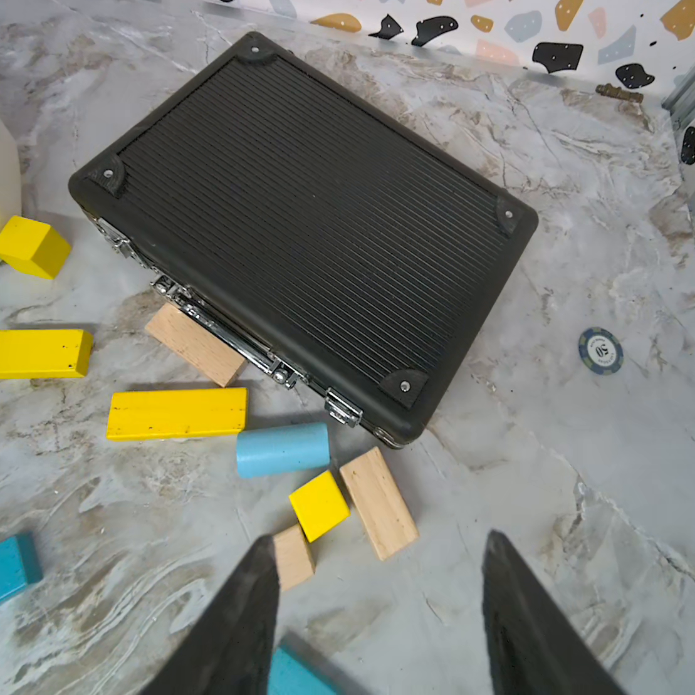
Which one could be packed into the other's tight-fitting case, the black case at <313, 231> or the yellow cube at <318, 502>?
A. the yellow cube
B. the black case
A.
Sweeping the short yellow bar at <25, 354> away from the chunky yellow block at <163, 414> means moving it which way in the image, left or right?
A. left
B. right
A.
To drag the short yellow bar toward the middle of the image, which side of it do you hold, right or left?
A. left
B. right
B.
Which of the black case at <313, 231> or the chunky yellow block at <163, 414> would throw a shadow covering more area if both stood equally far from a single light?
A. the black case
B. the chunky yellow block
A.
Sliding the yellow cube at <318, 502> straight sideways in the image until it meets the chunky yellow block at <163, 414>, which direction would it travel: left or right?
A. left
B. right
A.
